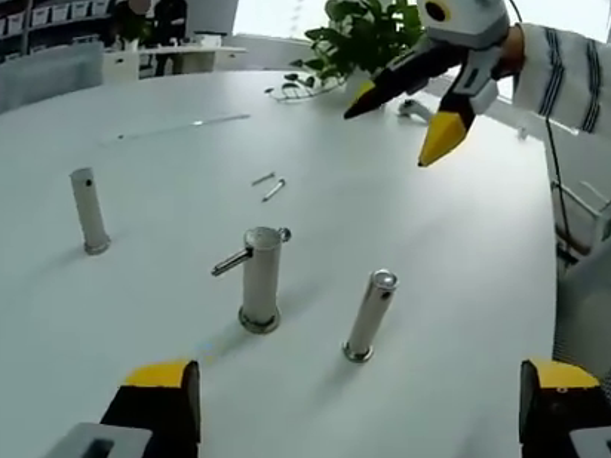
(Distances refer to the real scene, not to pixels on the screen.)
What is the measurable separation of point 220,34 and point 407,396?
14.104 feet

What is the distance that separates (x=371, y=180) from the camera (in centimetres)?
40.3

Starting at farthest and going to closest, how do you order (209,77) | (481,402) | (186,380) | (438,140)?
(209,77)
(438,140)
(481,402)
(186,380)

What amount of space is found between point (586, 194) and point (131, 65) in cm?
353.9

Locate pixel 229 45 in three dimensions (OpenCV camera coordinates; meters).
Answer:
(-1.109, -2.426, 3.601)

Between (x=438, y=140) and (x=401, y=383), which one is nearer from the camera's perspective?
(x=401, y=383)

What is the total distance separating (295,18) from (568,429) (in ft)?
12.186

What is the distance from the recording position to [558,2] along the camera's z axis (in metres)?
1.238

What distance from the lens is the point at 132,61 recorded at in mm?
2162

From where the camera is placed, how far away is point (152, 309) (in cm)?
18.3

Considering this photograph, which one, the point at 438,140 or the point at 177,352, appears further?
the point at 438,140

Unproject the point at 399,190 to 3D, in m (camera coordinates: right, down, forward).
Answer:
(0.121, -0.050, 0.390)

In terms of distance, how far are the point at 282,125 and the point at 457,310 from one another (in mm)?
451

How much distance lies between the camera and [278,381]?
0.157 meters

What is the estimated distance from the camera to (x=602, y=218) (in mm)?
946

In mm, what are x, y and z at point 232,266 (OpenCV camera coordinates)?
(-35, 17, 145)

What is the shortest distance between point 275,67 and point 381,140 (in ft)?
10.348

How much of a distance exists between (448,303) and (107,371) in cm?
24.5

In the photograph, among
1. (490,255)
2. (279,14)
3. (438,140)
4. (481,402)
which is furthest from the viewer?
(279,14)

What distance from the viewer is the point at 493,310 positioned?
0.222 m

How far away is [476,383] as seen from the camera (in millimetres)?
162

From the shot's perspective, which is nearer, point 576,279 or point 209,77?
point 576,279

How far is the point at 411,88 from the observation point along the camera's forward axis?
0.920 feet
